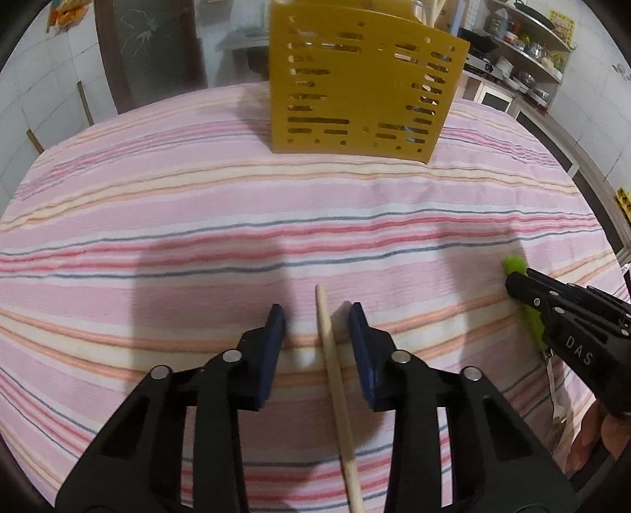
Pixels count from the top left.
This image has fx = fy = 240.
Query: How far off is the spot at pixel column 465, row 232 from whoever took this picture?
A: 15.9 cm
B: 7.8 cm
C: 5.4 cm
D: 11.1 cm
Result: A
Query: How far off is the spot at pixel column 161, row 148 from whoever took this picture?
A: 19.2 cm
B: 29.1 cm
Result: A
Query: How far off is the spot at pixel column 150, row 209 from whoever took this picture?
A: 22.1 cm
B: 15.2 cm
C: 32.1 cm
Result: B
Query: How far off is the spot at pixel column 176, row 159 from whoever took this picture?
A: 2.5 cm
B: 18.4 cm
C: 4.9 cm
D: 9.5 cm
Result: B
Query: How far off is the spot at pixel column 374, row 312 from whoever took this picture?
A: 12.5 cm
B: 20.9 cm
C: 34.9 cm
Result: A
